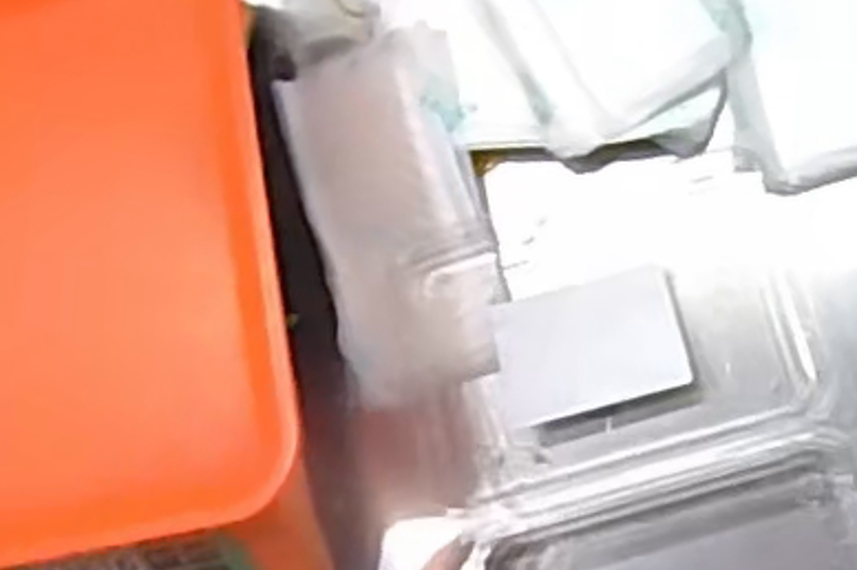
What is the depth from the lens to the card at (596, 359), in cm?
55.2
